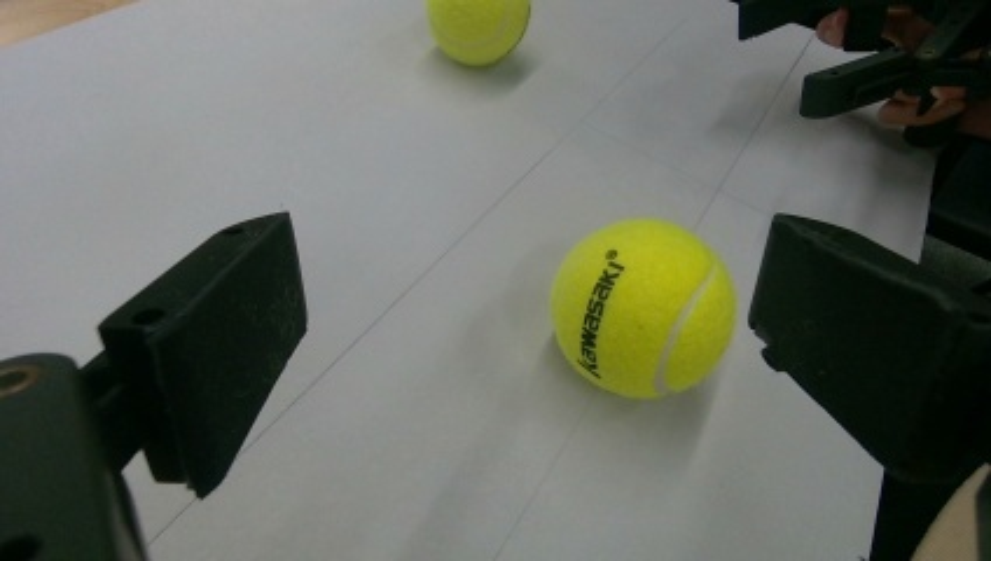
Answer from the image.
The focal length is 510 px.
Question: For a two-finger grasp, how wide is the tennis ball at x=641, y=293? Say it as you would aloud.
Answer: six centimetres

